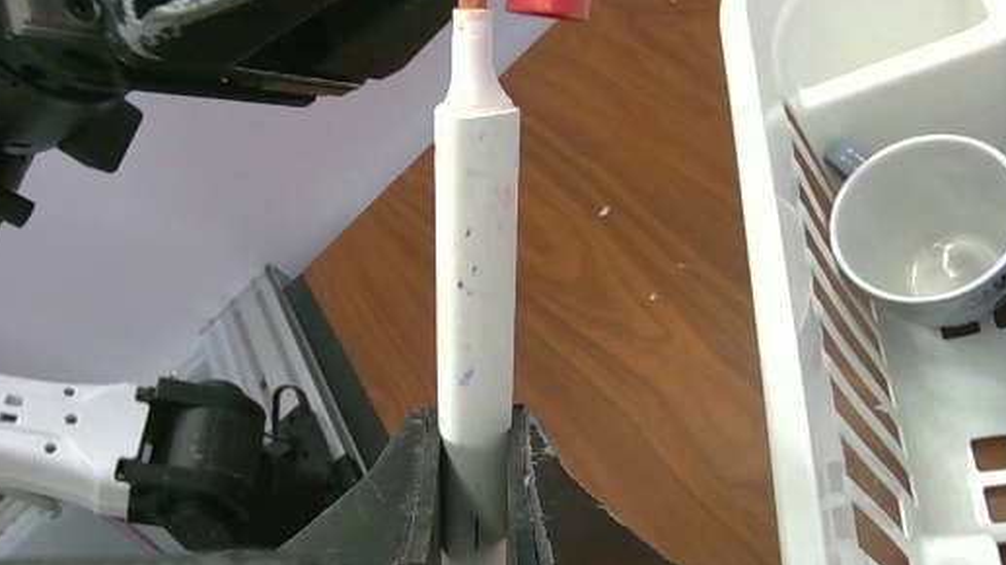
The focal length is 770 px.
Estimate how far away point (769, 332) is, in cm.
23.3
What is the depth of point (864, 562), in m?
0.220
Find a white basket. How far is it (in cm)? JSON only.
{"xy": [876, 30], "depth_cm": 35.4}
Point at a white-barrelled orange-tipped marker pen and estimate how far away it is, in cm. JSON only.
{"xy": [477, 117], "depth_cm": 10.4}
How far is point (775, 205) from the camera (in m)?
0.254
